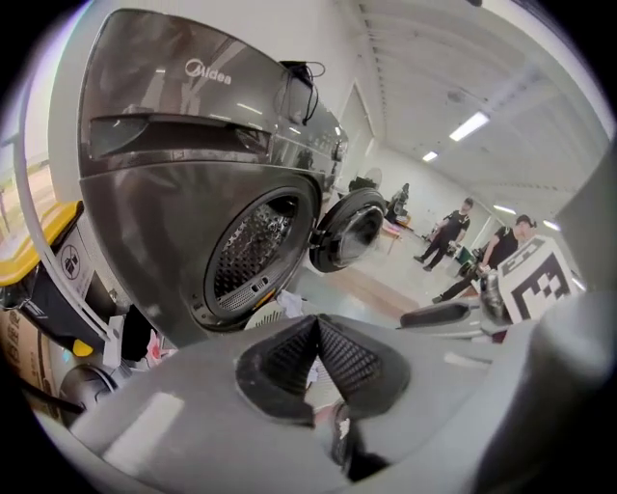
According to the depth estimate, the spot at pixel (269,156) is 18 centimetres from the camera.
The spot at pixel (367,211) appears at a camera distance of 57 centimetres.
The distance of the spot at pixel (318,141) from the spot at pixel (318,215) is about 28 centimetres.
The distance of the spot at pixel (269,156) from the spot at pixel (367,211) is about 49 centimetres.
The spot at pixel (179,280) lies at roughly 15 centimetres from the camera.
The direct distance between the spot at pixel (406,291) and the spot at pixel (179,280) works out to 221 centimetres.
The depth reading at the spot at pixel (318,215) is 51 centimetres.
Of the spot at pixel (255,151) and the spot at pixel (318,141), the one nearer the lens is the spot at pixel (255,151).
